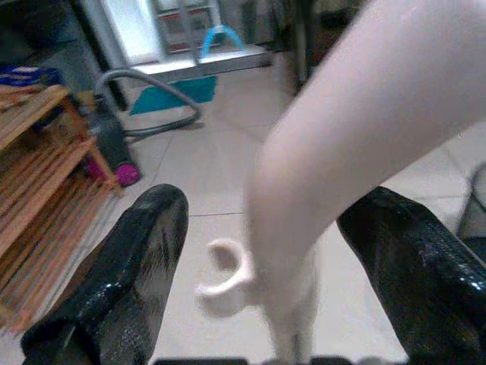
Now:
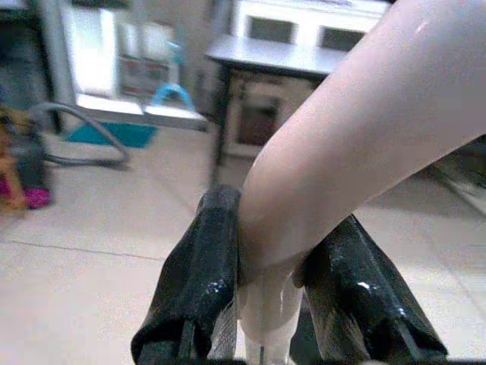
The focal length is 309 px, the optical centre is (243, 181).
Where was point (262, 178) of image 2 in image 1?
moved
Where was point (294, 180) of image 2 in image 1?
moved
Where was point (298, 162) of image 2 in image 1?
moved
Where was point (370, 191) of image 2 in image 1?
on the gripper
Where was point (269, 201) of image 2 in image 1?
moved
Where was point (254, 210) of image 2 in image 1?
moved
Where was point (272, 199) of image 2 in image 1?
moved
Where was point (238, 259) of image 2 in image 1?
on the gripper
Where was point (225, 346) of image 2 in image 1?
on the gripper
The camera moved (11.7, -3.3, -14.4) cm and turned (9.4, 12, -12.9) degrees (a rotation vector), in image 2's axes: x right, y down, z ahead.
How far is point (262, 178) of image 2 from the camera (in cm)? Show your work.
Same point in image 1: it moved, so can't triangulate
Estimated depth ≈ 6.2 cm
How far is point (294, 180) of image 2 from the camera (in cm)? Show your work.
Same point in image 1: it moved, so can't triangulate
Estimated depth ≈ 5.8 cm
